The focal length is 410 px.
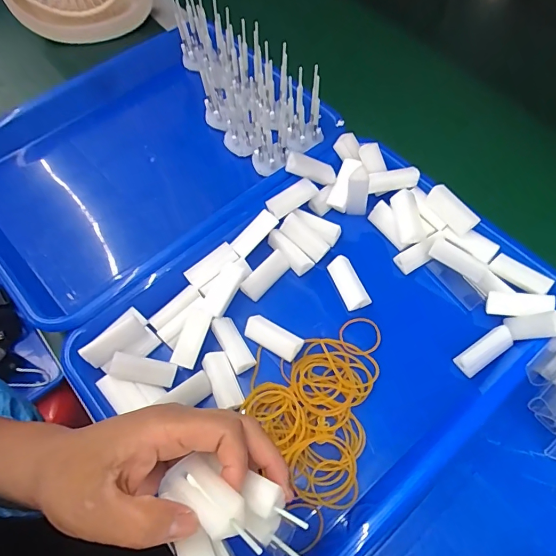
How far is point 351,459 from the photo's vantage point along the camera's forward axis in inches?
10.79

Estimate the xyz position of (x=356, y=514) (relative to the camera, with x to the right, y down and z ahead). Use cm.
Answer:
(5.4, 16.0, 26.2)

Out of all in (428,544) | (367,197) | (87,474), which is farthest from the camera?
(367,197)

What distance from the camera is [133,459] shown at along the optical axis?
0.648 ft

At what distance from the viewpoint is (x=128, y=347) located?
310 millimetres

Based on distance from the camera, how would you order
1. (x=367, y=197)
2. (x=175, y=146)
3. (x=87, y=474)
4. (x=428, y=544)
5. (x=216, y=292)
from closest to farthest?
1. (x=87, y=474)
2. (x=428, y=544)
3. (x=216, y=292)
4. (x=367, y=197)
5. (x=175, y=146)

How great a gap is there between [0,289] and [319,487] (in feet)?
2.231

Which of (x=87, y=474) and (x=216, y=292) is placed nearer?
(x=87, y=474)

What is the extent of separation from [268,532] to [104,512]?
3.28 inches

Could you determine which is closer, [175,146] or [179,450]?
[179,450]

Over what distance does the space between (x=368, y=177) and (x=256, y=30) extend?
0.613 ft

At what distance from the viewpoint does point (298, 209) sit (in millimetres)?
361

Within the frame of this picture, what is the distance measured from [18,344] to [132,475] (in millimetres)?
620

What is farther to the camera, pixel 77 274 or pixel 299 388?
pixel 77 274

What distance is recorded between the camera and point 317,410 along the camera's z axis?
287 millimetres

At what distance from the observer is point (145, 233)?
0.379m

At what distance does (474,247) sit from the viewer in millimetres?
335

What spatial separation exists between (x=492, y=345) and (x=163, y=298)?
0.261 m

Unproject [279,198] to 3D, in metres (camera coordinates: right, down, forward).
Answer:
(0.002, -0.069, 0.363)

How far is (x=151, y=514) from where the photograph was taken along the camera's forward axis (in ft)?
0.578

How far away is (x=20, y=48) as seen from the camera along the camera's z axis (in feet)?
1.727

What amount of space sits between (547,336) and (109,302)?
328 millimetres

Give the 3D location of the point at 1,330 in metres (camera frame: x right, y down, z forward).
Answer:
(-0.468, 0.091, 0.703)
